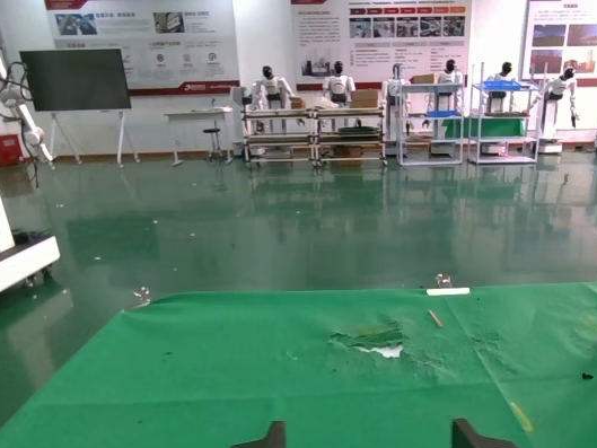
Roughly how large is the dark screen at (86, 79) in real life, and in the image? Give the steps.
True size ≈ 108.8 cm
Edge pixels: (28, 81), (126, 79)
Apparent size = √((126 − 28)² + (81 − 79)²) = 98 px
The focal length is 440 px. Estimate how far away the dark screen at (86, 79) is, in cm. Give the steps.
Distance from the camera = focal length × true size / apparent size = 440 × 108.8 / 98 = 488.5 cm
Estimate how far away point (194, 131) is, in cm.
551.1
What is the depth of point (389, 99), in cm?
502.1
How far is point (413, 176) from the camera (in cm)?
459.3
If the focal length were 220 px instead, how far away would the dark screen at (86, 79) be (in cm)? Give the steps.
Distance from the camera = focal length × true size / apparent size = 220 × 108.8 / 98 = 244.2 cm
